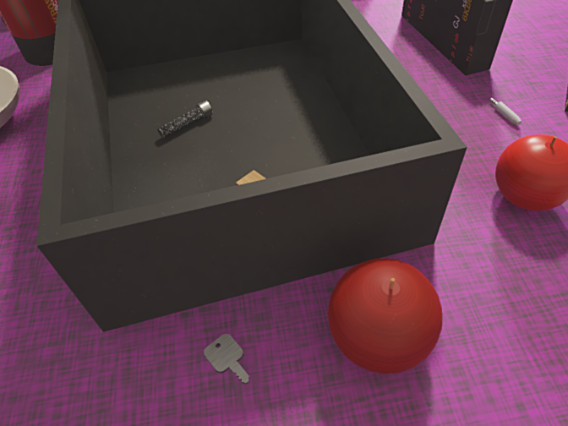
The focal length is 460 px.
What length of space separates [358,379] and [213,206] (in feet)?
0.563

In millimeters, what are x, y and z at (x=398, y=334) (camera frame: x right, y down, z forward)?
(76, 80, 300)

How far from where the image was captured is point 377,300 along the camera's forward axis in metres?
0.307

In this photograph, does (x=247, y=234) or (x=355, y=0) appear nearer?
(x=247, y=234)

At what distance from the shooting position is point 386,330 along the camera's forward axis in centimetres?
30.1

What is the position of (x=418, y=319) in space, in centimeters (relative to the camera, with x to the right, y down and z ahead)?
(9.0, 7.0, 30.3)

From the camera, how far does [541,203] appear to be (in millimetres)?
412

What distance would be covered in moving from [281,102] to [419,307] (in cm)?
34.5

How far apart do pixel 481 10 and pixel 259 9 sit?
281mm

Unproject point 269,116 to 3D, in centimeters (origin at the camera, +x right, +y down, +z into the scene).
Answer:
(-1.7, -11.6, 55.5)

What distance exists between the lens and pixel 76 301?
40.7 cm

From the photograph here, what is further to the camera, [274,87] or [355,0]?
[355,0]

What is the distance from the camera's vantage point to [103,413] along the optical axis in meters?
0.344

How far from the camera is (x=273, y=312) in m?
0.390

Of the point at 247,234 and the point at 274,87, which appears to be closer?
the point at 247,234

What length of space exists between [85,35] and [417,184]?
426 millimetres

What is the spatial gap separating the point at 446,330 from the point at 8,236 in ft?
1.357

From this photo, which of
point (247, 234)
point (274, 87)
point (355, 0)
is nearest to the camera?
point (247, 234)

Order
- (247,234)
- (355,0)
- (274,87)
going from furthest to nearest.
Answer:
(355,0) > (274,87) > (247,234)

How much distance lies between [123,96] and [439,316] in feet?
1.538

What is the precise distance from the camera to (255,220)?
1.091 feet

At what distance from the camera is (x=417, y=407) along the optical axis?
13.13 inches

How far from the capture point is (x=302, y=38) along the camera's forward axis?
66.6cm
